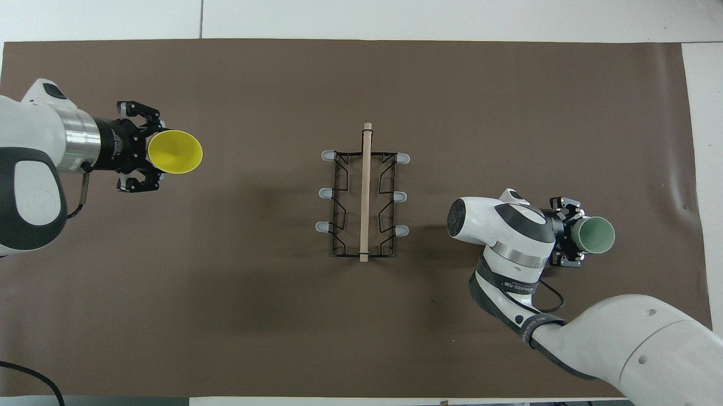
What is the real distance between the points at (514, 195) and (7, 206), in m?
0.763
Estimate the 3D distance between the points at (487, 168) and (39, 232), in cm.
78.1
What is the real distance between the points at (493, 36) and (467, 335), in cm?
67.9
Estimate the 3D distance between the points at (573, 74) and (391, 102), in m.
0.421
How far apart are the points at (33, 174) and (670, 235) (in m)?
1.118
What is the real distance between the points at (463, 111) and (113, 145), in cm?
68.4
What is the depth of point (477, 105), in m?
0.882
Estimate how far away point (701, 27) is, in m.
0.908
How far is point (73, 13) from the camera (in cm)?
92.0
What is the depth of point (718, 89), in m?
0.884
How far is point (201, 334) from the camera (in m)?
0.816
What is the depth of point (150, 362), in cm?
81.2
